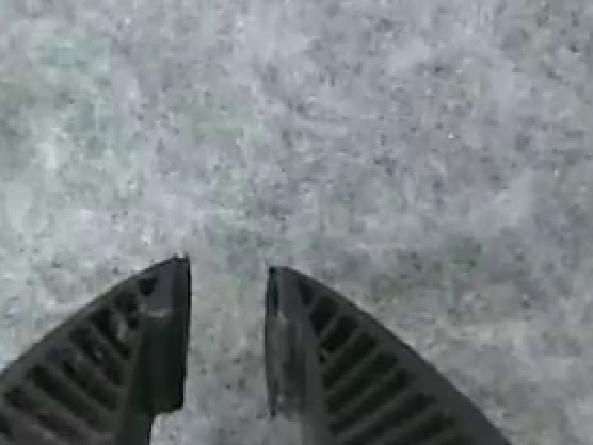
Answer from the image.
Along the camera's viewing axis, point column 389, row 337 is 12 centimeters out.
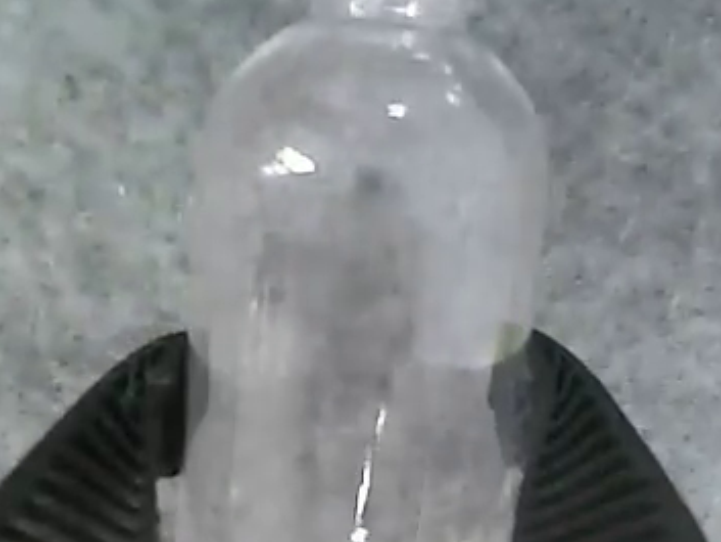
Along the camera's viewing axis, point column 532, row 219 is 14 centimeters out.
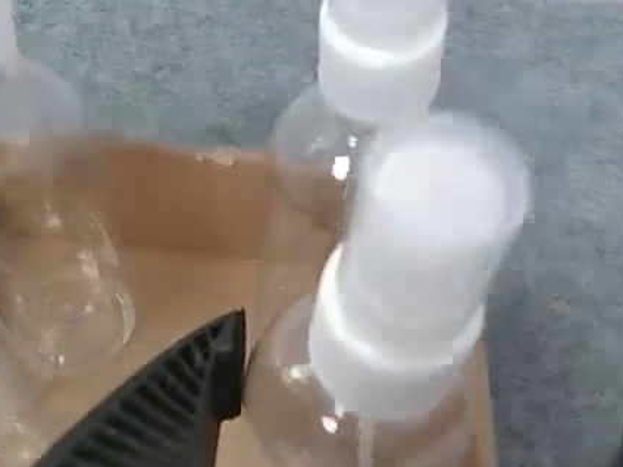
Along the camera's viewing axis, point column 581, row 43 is 31 centimeters out.
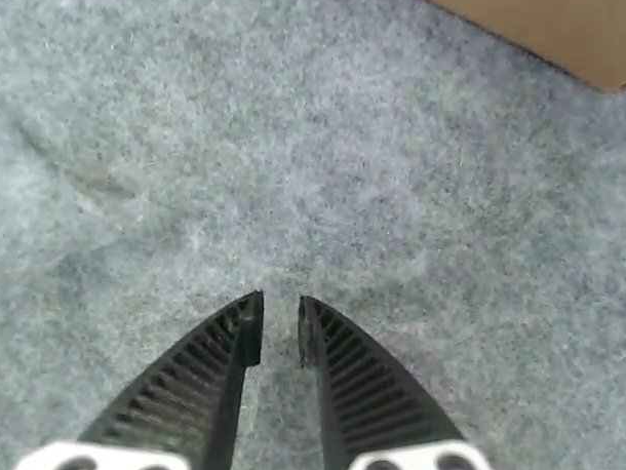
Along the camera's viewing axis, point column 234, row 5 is 15 centimeters out.
